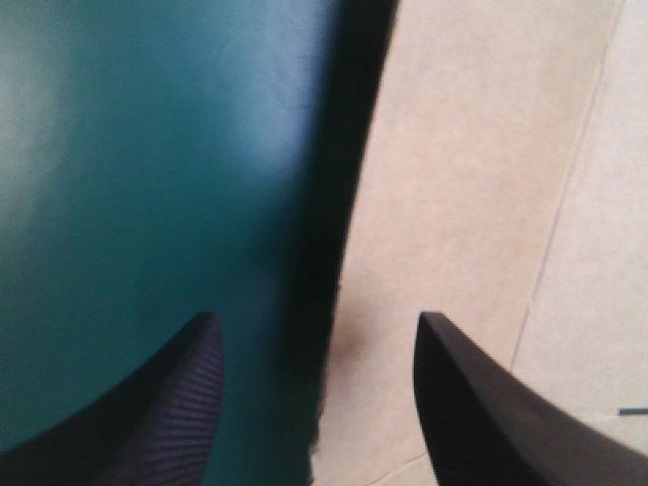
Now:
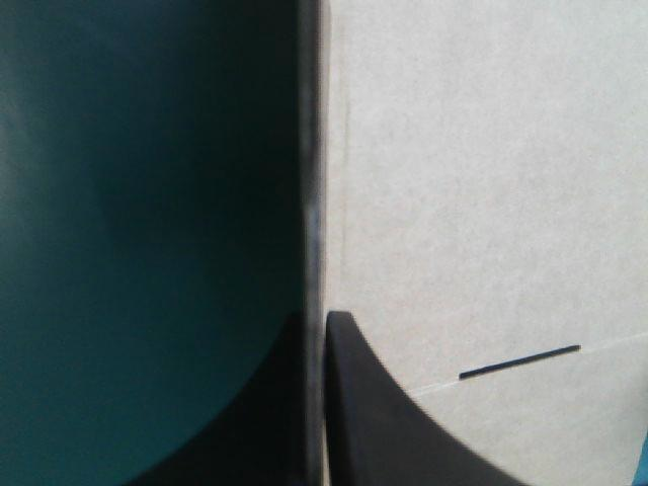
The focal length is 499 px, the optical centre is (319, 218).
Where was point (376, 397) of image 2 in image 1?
on the gripper
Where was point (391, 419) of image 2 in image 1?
on the gripper
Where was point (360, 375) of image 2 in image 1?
on the gripper
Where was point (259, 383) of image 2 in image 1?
on the gripper
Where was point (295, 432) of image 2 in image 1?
on the gripper
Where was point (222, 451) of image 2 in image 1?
on the gripper
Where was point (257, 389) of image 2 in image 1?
on the gripper
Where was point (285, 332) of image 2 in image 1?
on the gripper
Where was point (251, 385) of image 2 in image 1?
on the gripper
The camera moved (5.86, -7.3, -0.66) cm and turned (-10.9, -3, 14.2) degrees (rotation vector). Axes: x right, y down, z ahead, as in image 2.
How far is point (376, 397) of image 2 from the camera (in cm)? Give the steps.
Same point in image 1: it moves with the camera, so can't triangulate
Depth by eye: about 8.1 cm
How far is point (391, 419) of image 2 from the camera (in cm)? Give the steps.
Same point in image 1: it moves with the camera, so can't triangulate
Depth by eye: about 7.4 cm
